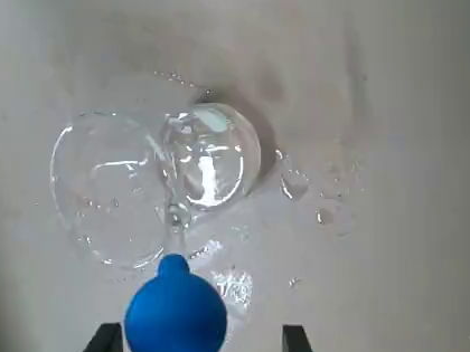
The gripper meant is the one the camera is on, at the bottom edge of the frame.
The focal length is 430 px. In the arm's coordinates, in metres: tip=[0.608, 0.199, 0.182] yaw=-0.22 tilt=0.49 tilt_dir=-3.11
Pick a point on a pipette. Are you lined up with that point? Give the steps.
Pipette: at (175, 314)
Going straight down, the gripper lands at: (203, 341)
Gap right in the image ≈ 0.001 m
Gap up in the image ≈ 0.020 m
Image right, in the arm's axes = (cos(yaw), sin(yaw)) = (cos(-0.22), sin(-0.22)) = (0.976, -0.218)
Image up, in the arm's axes = (-sin(yaw), cos(yaw)) = (0.218, 0.976)
Move = gap right · image right + gap up · image up = 0.001 · (0.976, -0.218) + 0.020 · (0.218, 0.976) = (0.005, 0.019) m
Target = tip + move = (0.608, 0.199) + (0.005, 0.019) = (0.613, 0.218) m
Length of the move = √(0.005² + 0.019²) = 0.01965 m
Lined up (within 0.02 m)? 0.01965 < 0.02, so yes
